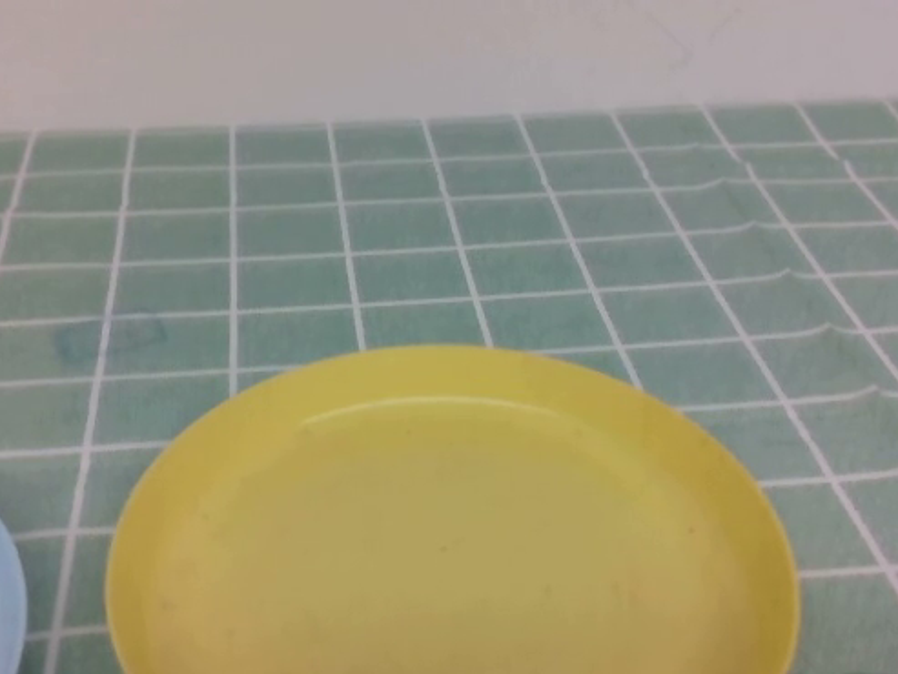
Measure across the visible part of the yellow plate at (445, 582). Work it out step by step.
Physical size: about 18.6 cm
Opposite edges: (106, 600), (798, 600)
Size in pixels = 798 - 106 = 692 px
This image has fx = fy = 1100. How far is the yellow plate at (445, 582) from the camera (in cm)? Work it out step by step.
Depth = focal length * physical size / size in pixels = 1100 * 18.6 / 692 = 29.6 cm
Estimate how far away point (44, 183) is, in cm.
48.1
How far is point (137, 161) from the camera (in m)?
0.497
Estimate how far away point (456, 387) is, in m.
0.381
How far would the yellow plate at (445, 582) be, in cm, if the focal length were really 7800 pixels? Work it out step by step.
Depth = focal length * physical size / size in pixels = 7800 * 18.6 / 692 = 209.7 cm
